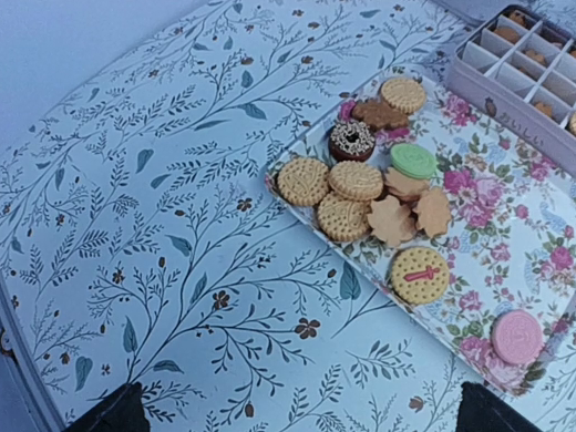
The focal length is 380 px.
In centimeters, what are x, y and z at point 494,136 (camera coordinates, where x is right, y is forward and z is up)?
(21.0, 34.0, 8.1)

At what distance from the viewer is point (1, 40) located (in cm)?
34.2

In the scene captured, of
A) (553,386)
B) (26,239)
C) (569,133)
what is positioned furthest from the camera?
(26,239)

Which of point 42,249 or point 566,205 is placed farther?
point 42,249

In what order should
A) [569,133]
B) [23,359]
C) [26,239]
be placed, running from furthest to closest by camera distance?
[26,239], [23,359], [569,133]

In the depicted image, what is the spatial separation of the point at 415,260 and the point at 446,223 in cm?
4.3

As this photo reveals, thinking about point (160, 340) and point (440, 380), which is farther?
point (160, 340)

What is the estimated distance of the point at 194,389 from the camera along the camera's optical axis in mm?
275

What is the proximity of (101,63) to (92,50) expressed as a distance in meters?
0.027

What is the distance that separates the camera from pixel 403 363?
265mm

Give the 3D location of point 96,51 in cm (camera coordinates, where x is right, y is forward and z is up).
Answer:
(-27.3, 45.8, 23.4)

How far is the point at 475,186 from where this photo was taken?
31.9cm

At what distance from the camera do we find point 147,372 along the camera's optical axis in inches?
11.23

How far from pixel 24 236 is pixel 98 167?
0.396ft

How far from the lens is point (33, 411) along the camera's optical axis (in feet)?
1.014

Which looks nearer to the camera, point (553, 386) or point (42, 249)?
point (553, 386)

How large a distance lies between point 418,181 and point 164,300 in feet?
0.799

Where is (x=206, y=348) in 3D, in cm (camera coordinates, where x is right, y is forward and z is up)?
(-6.7, 29.0, -10.7)

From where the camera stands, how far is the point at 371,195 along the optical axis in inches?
12.04

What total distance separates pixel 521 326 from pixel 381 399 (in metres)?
0.127

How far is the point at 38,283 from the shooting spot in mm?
336

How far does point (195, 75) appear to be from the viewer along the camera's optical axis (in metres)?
0.436

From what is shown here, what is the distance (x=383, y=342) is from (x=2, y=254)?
0.424m
